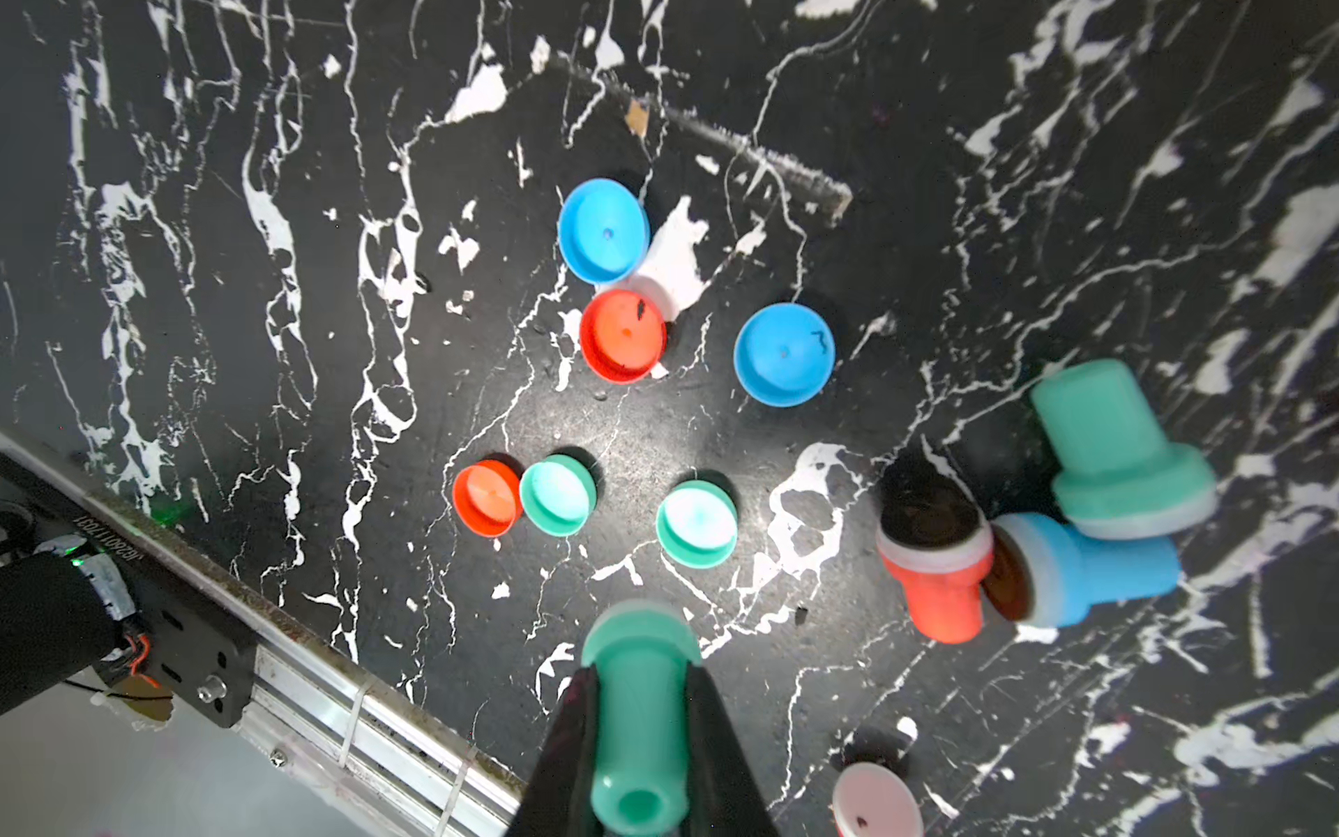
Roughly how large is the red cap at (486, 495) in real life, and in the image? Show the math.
True size ~ 2.9 cm
Opposite edges: (483, 460), (491, 537)
Apparent size = sqrt((491 - 483)**2 + (537 - 460)**2) = 77 px
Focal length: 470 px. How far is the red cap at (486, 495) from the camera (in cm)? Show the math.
Distance = focal length * true size / apparent size = 470 * 2.9 / 77 = 17.7 cm
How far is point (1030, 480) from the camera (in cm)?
12.7
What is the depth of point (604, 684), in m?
0.090
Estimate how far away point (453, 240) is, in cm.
15.5
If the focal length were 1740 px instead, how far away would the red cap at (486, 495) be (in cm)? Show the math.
Distance = focal length * true size / apparent size = 1740 * 2.9 / 77 = 65.5 cm
